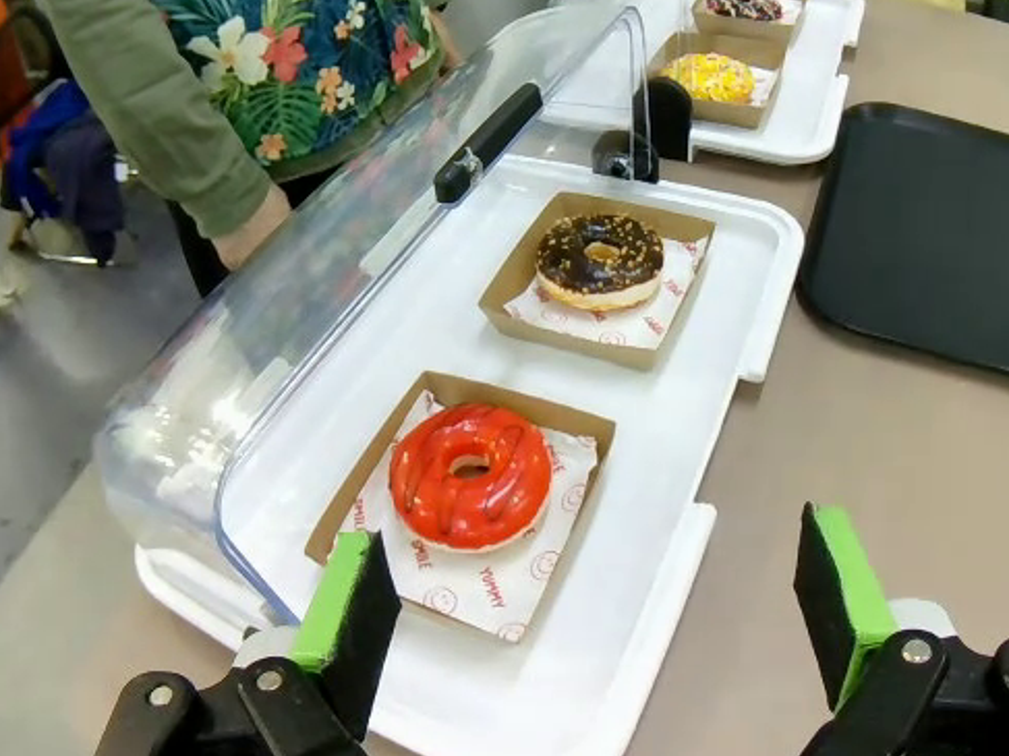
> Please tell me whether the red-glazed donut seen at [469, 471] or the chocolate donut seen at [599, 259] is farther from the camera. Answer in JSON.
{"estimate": "chocolate donut"}
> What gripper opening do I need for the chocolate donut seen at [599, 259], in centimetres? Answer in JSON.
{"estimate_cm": 9.1}
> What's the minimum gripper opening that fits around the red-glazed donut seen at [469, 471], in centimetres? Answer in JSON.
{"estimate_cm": 9.3}
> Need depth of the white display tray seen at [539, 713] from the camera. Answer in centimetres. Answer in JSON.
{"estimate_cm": 34.3}
